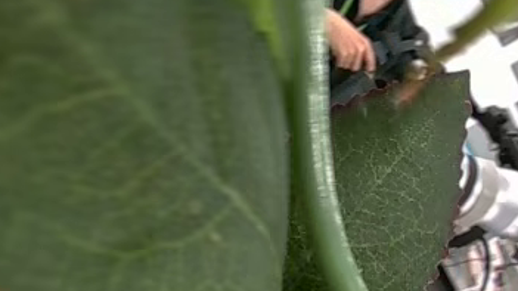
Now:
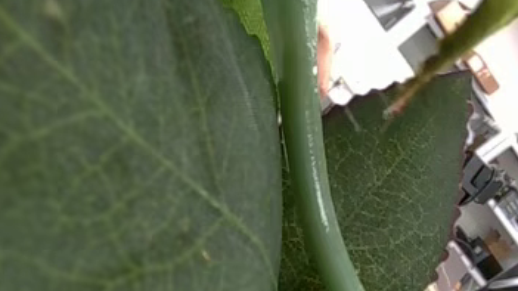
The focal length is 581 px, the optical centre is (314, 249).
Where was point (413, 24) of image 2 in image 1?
out of view
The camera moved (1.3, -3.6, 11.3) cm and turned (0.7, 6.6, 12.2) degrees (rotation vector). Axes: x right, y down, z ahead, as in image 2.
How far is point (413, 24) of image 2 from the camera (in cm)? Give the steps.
Match in image 1: out of view, so can't triangulate
Estimated depth ≈ 507.0 cm
